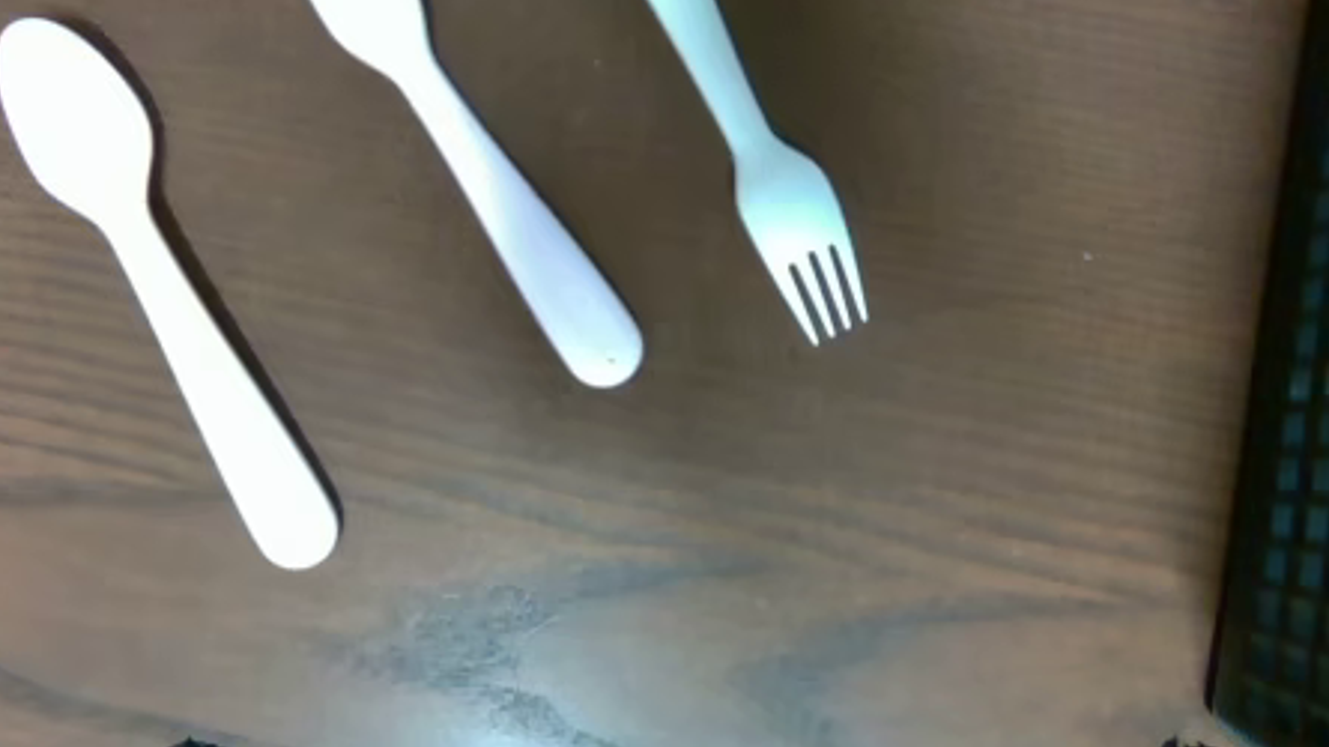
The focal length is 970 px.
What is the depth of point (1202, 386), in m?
0.281
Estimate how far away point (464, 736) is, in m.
0.270
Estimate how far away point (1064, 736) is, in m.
0.279
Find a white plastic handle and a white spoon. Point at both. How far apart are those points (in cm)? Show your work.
White plastic handle: pixel (291, 515), depth ~ 26.6 cm
White spoon: pixel (76, 115), depth ~ 26.1 cm
Gap in the image plane ~ 12.3 cm
Depth gap = 26.6 - 26.1 = 0.5 cm
Straight-line distance = sqrt(gap in the image plane**2 + depth gap**2) = sqrt(12.3**2 + 0.5**2) = 12.3 cm
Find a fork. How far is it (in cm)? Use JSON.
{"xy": [786, 198], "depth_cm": 26.6}
